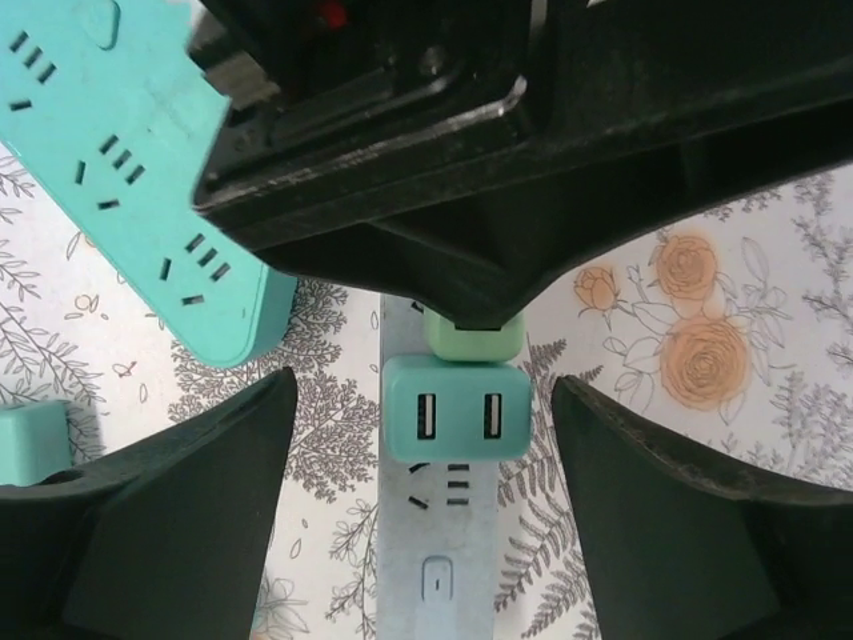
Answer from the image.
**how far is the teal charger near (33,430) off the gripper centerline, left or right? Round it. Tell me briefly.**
Around 0.14m left.

